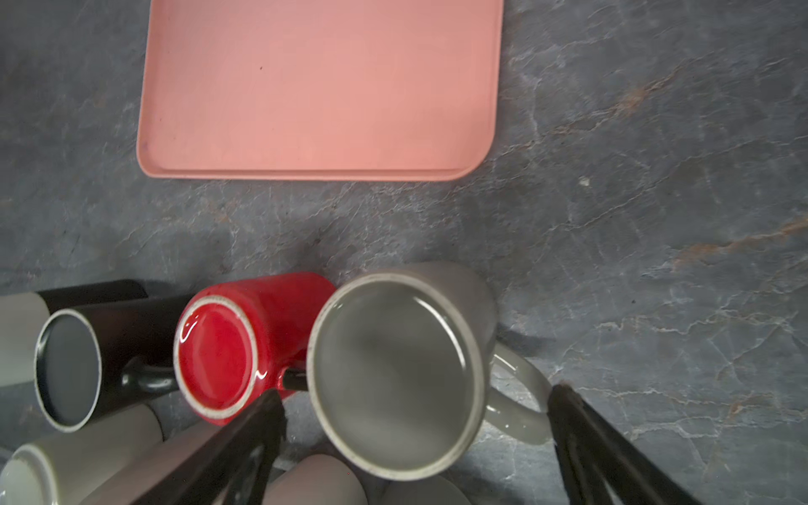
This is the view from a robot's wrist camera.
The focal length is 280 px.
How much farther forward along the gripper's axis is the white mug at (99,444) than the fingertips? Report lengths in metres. Around 0.098 m
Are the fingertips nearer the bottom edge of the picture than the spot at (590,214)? Yes
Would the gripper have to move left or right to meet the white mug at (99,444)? Left
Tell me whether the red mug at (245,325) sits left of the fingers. Yes
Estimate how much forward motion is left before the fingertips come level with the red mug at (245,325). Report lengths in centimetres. Around 6.8 cm
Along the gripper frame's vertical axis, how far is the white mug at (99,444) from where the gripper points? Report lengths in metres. Down by 0.187 m
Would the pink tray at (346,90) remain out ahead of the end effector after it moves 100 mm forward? Yes
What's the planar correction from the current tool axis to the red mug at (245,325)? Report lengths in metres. Left by 0.097 m, down by 0.028 m
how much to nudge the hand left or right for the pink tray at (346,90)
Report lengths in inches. Left by 2.2 in
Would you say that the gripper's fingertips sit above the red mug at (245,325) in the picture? No
